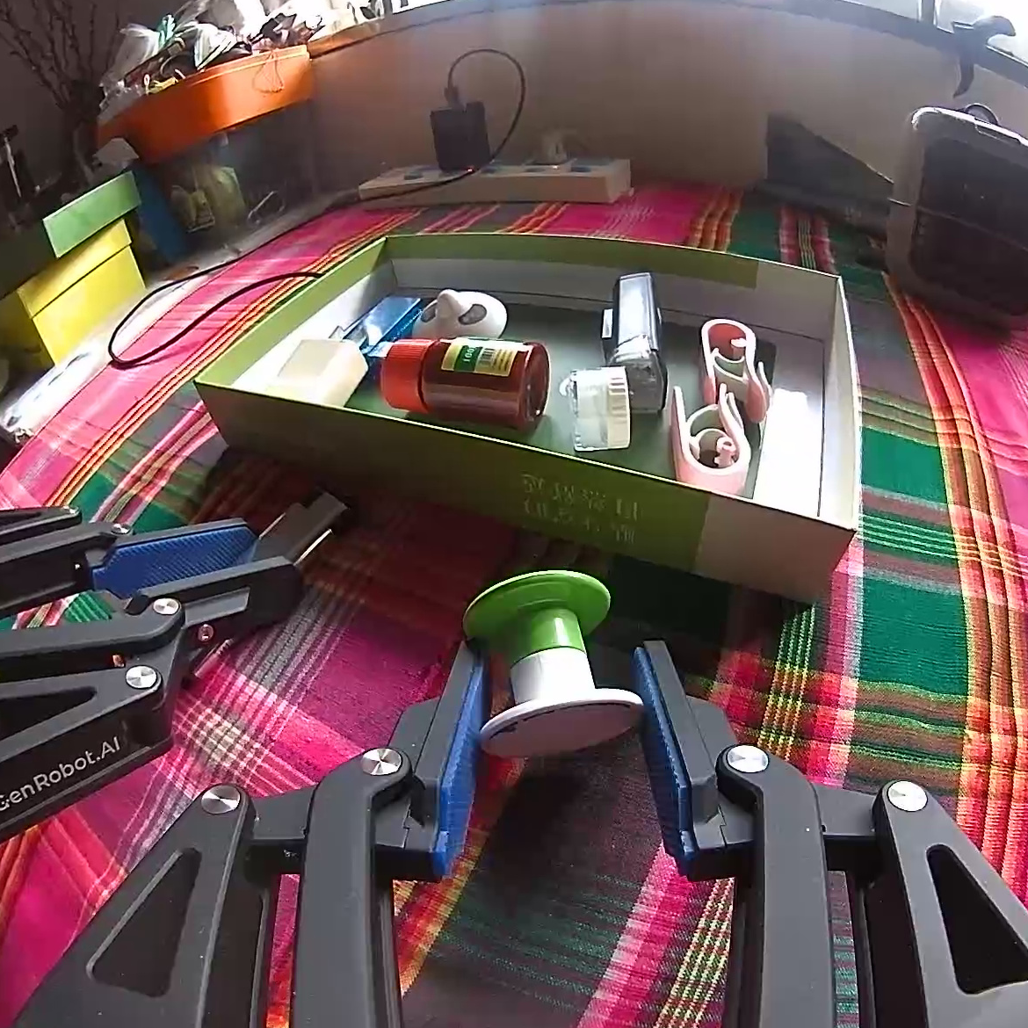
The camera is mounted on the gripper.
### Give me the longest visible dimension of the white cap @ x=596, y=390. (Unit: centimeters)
3 cm.

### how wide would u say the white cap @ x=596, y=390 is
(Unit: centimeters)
2 cm.

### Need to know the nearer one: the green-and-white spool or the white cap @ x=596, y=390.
The green-and-white spool.

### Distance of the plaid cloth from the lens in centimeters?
12 cm.

